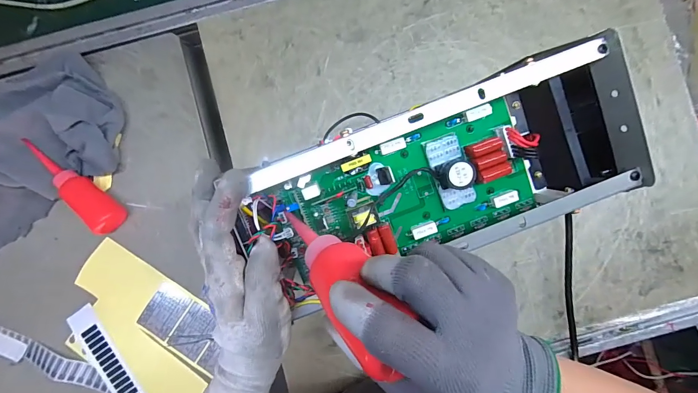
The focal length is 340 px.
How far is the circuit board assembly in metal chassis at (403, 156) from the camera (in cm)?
29.1
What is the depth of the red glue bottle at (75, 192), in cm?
50.2
